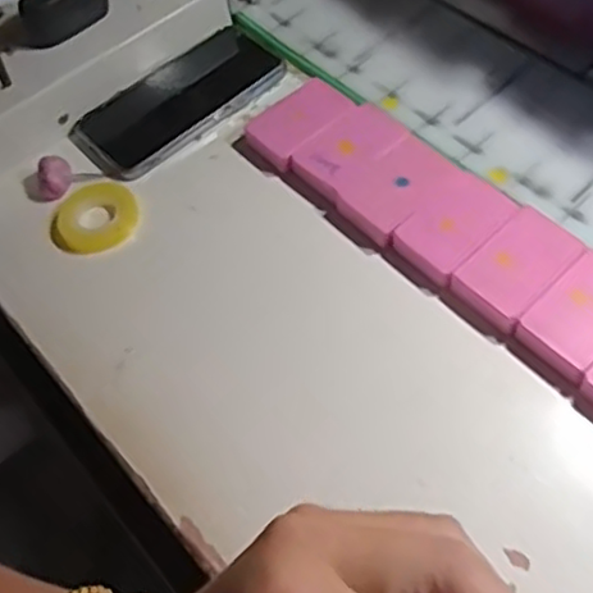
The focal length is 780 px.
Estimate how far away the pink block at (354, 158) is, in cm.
50.9
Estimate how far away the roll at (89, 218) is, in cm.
50.1
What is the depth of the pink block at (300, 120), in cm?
52.0
